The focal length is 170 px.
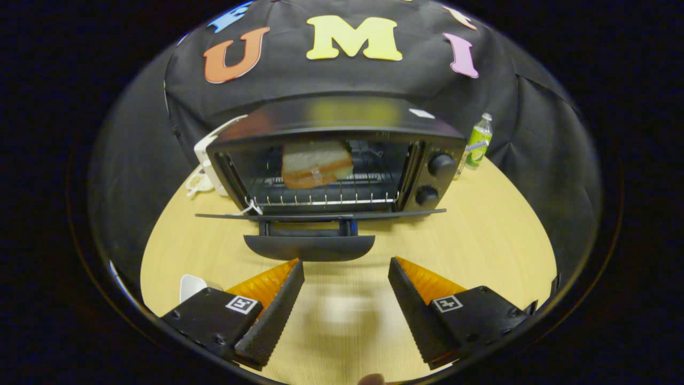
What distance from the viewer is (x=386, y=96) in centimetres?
54.4

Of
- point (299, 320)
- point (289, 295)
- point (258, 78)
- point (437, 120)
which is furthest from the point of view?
point (258, 78)

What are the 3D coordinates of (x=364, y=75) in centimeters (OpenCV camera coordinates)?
(6.4, -50.9, 48.3)

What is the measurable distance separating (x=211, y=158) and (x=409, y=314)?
0.900 feet

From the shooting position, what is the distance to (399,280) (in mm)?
116

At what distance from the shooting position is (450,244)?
0.256 meters

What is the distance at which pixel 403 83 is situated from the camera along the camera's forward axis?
1.659ft

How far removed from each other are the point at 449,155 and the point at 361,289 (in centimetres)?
23.6

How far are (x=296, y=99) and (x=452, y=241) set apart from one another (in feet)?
2.231

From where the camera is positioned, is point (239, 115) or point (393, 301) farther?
point (239, 115)

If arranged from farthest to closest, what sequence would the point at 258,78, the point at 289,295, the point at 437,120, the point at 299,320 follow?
the point at 258,78, the point at 437,120, the point at 299,320, the point at 289,295

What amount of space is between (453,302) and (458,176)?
0.453m

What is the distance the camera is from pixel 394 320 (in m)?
0.162

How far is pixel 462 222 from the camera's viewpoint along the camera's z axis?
11.57 inches

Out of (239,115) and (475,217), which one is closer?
(475,217)

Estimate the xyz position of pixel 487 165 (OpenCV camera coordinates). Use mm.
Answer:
(542, -130, 484)

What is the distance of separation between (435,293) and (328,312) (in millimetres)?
160

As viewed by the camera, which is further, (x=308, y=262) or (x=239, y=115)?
(x=239, y=115)

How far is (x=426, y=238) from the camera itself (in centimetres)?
26.9

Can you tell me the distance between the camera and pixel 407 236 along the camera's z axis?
0.898 feet

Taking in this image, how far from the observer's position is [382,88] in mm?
520

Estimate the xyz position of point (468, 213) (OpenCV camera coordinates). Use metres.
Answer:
(0.272, 0.047, 0.313)

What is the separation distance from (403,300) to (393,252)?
0.152 metres
